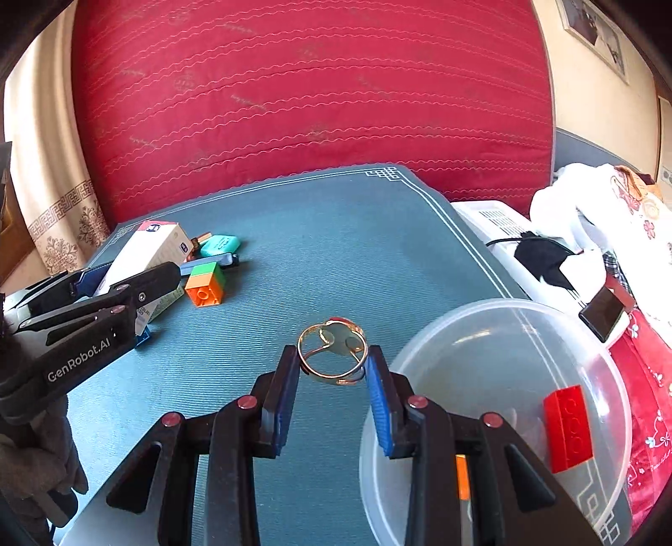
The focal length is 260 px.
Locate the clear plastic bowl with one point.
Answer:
(504, 318)

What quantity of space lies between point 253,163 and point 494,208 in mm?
658

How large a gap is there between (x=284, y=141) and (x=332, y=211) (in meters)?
0.314

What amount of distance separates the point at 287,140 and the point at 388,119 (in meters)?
0.265

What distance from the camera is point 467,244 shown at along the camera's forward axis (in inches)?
11.78

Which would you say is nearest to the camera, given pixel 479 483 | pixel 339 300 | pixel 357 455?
pixel 479 483

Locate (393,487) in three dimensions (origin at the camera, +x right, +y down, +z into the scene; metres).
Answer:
(0.037, 0.116, 0.114)

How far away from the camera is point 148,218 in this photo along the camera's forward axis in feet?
1.699

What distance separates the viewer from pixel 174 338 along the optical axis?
0.236m

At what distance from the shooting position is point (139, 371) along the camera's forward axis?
20.6cm

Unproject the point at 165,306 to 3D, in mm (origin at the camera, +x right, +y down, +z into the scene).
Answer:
(-200, 23, 268)

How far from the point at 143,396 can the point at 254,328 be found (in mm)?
136

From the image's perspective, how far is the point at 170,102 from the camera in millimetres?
434

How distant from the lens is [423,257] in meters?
0.287

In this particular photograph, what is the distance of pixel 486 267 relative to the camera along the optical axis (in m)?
0.265

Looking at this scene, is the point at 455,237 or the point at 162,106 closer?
the point at 455,237

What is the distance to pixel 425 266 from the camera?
0.902 feet

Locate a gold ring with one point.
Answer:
[331,355]

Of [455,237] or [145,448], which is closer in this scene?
[145,448]
